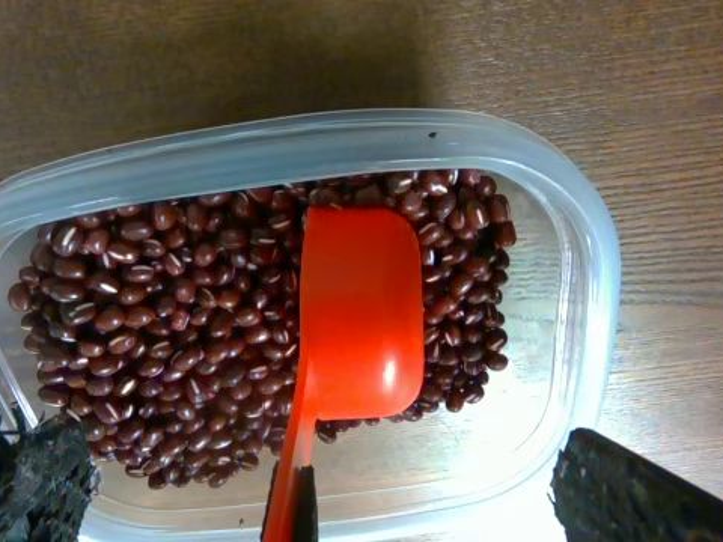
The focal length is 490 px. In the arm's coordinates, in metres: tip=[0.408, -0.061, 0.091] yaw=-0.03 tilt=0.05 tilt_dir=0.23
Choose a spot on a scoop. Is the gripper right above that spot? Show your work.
Scoop: pixel (362, 331)
Spot straight below the gripper: (325, 379)
Error right in the image ≈ 0.009 m
Error up in the image ≈ 0.010 m
Image right, in the arm's axes = (cos(yaw), sin(yaw)) = (cos(-0.03), sin(-0.03)) = (1.000, -0.030)
Image up, in the arm's axes = (-sin(yaw), cos(yaw)) = (0.030, 1.000)
Move = error right × image right + error up × image up = 0.009 × (1.000, -0.030) + 0.010 × (0.030, 1.000) = (0.009, 0.010) m
New position = tip + move = (0.408, -0.061) + (0.009, 0.010) = (0.417, -0.051) m
Length of the move = √(0.009² + 0.010²) = 0.013 m
Lined up (within 0.02 m)? 0.013 < 0.02, so yes
